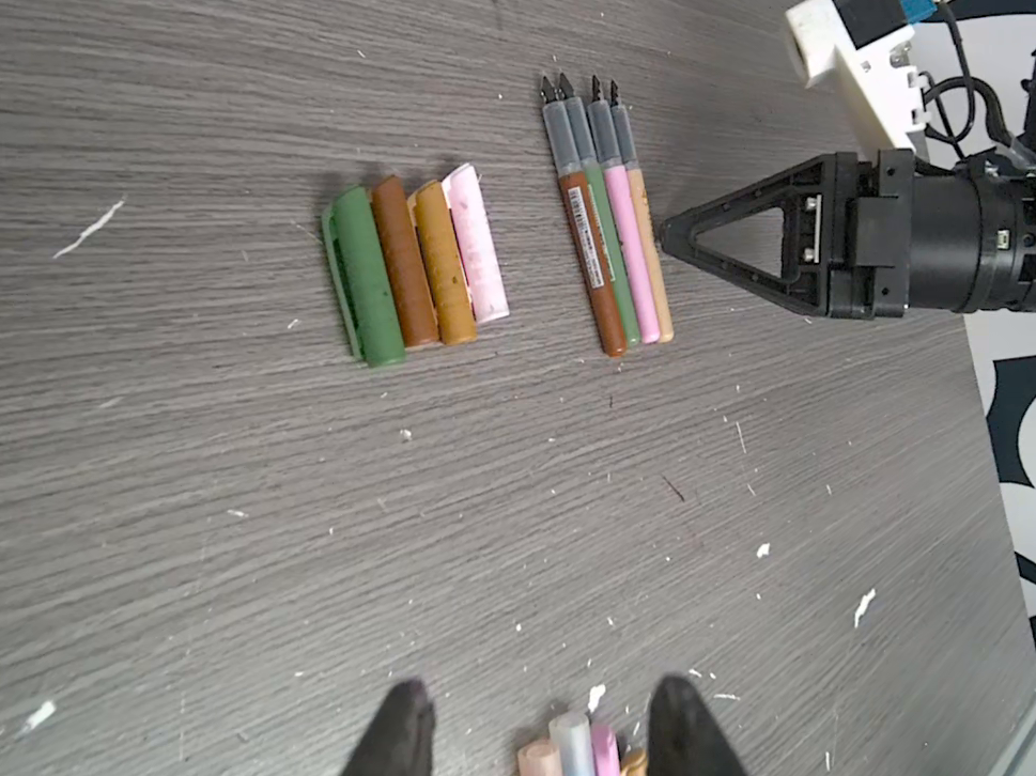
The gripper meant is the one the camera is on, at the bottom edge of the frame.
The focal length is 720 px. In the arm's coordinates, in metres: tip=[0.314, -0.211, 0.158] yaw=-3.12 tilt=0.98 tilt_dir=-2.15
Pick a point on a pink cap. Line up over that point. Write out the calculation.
Pink cap: pixel (463, 186)
Where the gripper would land: (189, 635)
Error right in the picture ≈ 0.078 m
Error up in the picture ≈ 0.147 m
Picture right, in the arm's axes = (cos(yaw), sin(yaw)) = (cos(-3.12), sin(-3.12)) = (-1.000, -0.022)
Picture up, in the arm's axes = (-sin(yaw), cos(yaw)) = (0.022, -1.000)
Move = error right · picture right + error up · picture up = 0.078 · (-1.000, -0.022) + 0.147 · (0.022, -1.000) = (-0.075, -0.149) m
Target = tip + move = (0.314, -0.211) + (-0.075, -0.149) = (0.239, -0.360) m
Length of the move = √((-0.075)² + (-0.149)²) = 0.167 m
Lined up already (within 0.02 m)? 0.167 ≥ 0.02, so no
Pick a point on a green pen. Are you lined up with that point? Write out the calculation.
Green pen: pixel (577, 114)
Where the gripper would land: (189, 635)
Error right in the picture ≈ 0.138 m
Error up in the picture ≈ 0.199 m
Picture right, in the arm's axes = (cos(yaw), sin(yaw)) = (cos(-3.12), sin(-3.12)) = (-1.000, -0.022)
Picture up, in the arm's axes = (-sin(yaw), cos(yaw)) = (0.022, -1.000)
Move = error right · picture right + error up · picture up = 0.138 · (-1.000, -0.022) + 0.199 · (0.022, -1.000) = (-0.134, -0.202) m
Target = tip + move = (0.314, -0.211) + (-0.134, -0.202) = (0.180, -0.413) m
Length of the move = √((-0.134)² + (-0.202)²) = 0.242 m
Lined up (within 0.02 m)? 0.242 ≥ 0.02, so no
